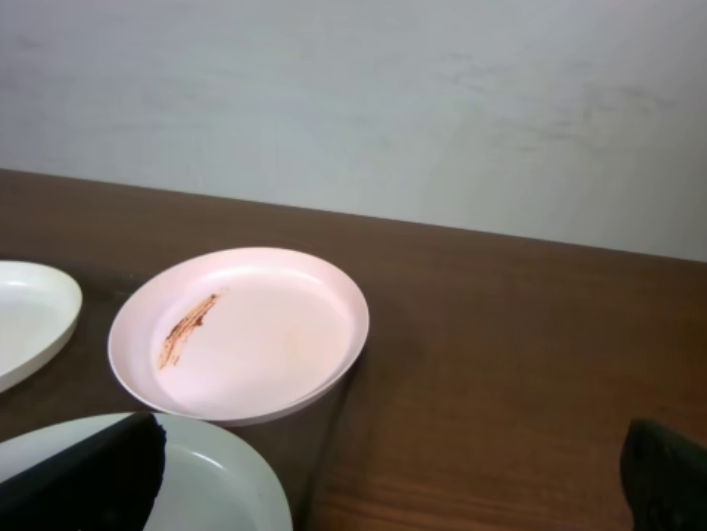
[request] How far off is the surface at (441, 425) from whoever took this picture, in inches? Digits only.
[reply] 12.8
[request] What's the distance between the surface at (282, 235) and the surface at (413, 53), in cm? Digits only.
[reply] 25.6
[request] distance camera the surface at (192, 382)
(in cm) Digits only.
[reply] 34.7
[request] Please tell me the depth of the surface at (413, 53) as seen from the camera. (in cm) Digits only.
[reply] 52.6
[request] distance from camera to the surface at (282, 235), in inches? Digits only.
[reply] 22.8
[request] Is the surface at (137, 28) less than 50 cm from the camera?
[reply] no
